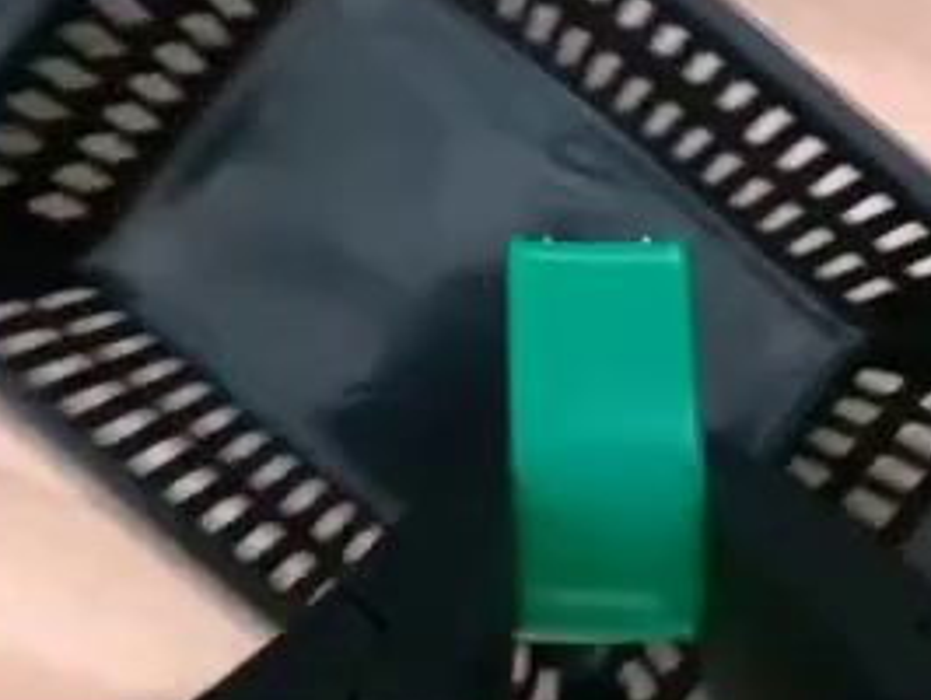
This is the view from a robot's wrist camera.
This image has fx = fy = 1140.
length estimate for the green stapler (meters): 0.04
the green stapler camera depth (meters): 0.10
